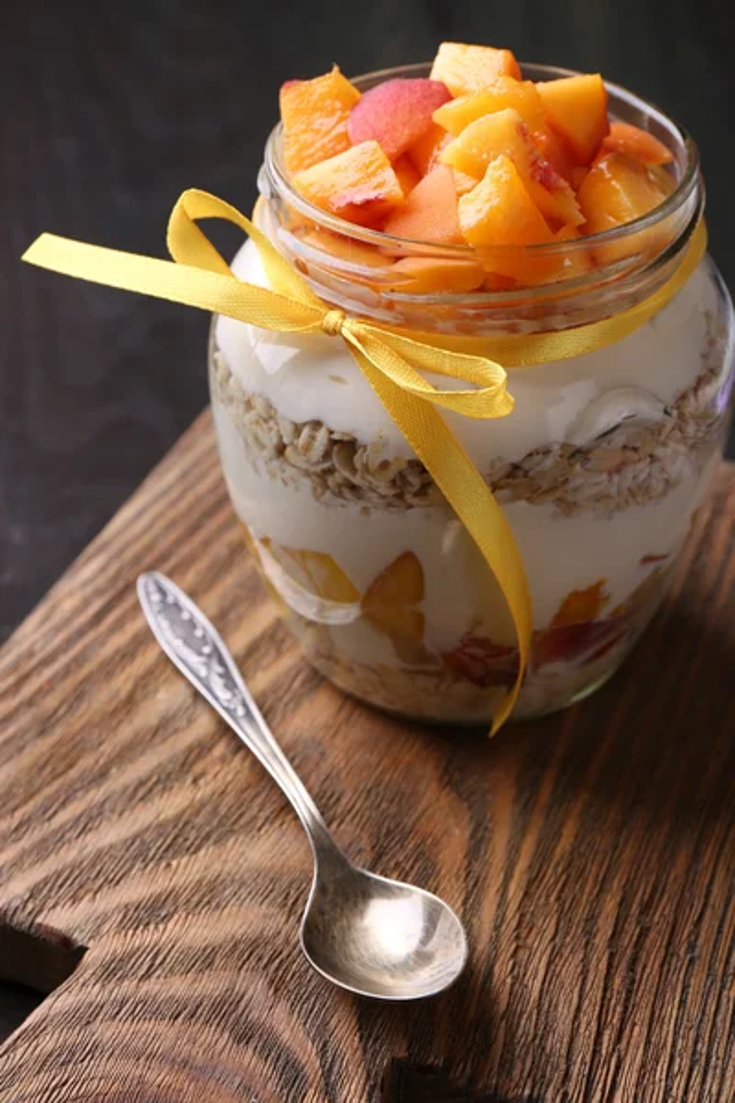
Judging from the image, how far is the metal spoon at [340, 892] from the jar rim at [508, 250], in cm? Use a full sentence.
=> The direct distance between the metal spoon at [340, 892] and the jar rim at [508, 250] works out to 12 cm.
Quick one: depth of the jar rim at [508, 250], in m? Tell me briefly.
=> The jar rim at [508, 250] sits 0.35 m from the camera.
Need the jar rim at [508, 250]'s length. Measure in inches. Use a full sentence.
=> Physically, the jar rim at [508, 250] is about 3 in in length.
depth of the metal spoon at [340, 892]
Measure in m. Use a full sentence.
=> The metal spoon at [340, 892] lies at roughly 0.38 m from the camera.
